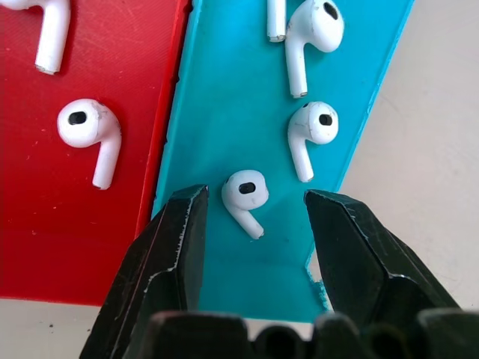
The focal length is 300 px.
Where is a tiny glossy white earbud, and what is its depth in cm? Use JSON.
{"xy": [87, 123], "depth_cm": 9.0}
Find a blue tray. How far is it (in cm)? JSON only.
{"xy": [233, 105], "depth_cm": 10.7}
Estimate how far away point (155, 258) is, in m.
0.062
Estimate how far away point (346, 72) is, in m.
0.111
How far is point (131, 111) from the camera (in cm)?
10.2
